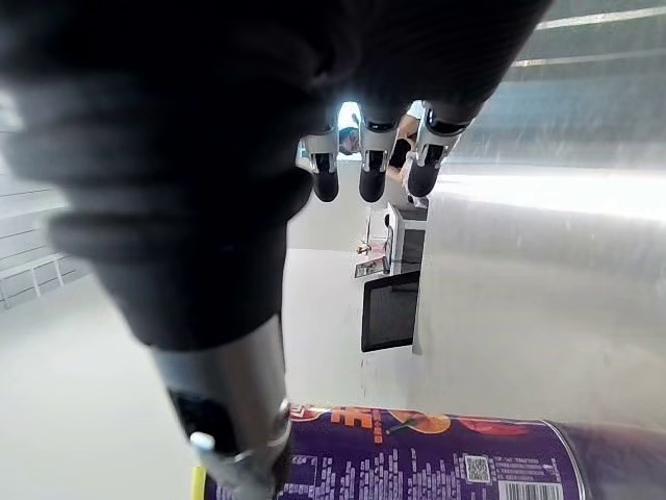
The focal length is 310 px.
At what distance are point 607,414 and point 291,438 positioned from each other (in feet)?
0.551

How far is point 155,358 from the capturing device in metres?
0.069

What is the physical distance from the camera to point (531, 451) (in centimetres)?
16.3

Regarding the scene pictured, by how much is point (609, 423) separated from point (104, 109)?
0.800 ft

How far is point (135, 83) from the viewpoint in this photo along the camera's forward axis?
0.137 ft

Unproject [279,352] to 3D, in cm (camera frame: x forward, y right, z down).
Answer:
(7.8, -1.1, 2.3)

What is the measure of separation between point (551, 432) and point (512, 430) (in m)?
0.022

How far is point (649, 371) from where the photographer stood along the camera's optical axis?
14.6 centimetres

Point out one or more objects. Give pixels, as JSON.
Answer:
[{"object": "can", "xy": [416, 458]}]

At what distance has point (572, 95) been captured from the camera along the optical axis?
8.70 inches

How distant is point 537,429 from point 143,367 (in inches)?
67.63

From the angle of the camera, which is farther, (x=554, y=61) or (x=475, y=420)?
(x=554, y=61)

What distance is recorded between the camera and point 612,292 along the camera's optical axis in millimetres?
175

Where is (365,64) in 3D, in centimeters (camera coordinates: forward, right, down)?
(7.2, 0.9, -4.5)

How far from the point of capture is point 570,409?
0.197 meters

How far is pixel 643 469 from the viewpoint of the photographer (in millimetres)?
142

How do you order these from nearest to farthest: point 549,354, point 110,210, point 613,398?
point 110,210 → point 613,398 → point 549,354

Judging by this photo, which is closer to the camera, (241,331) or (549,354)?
(241,331)
